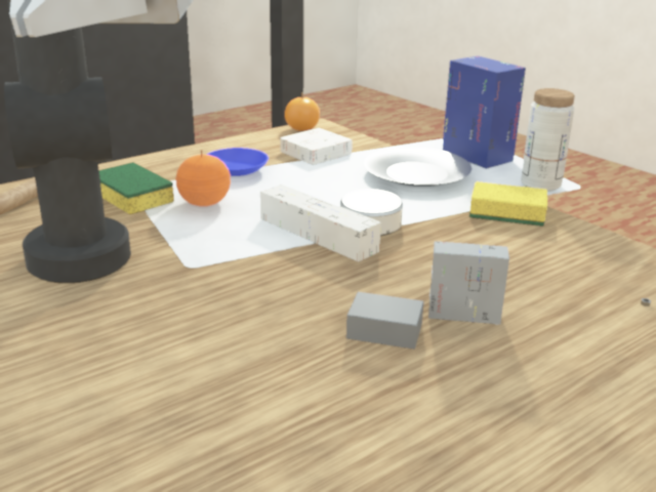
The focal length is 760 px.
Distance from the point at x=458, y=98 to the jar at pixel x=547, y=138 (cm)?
It's about 19.2 centimeters.

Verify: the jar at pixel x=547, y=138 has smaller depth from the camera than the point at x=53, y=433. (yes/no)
no

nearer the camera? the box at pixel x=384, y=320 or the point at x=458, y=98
The box at pixel x=384, y=320 is closer.

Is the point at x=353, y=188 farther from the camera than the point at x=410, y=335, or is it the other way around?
That's the point at x=353, y=188.

